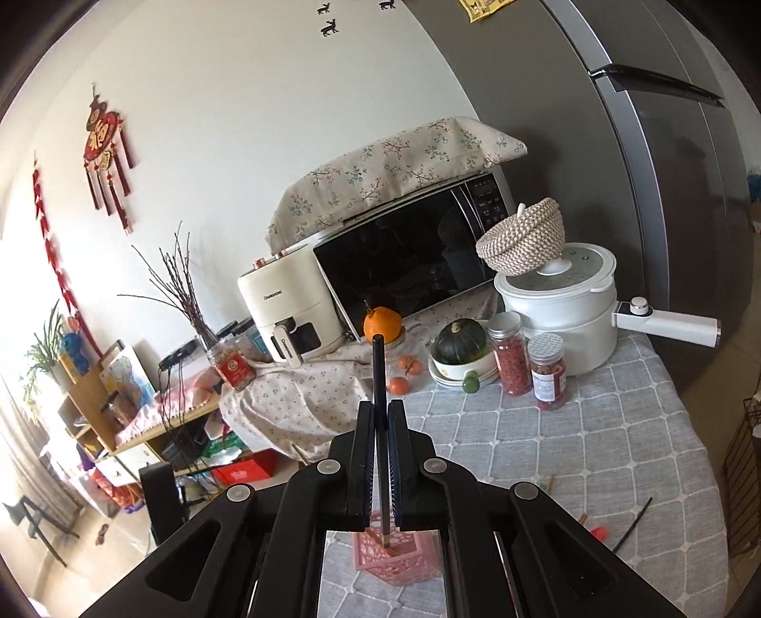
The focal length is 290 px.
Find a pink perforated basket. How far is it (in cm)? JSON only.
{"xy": [410, 558], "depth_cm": 23.5}
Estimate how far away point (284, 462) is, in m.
1.078
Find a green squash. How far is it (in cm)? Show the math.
Position in the image: (461, 342)
Edges: (453, 321), (465, 363)
Size in pixels = sqrt((465 - 453)**2 + (363 - 321)**2) = 44 px
Real size ~ 8.4 cm
Depth = focal length * real size / size in pixels = 290 * 8.4 / 44 = 55.4 cm
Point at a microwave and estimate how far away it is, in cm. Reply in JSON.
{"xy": [405, 256], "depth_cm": 63.0}
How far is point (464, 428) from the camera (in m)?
0.479
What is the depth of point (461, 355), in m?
0.542
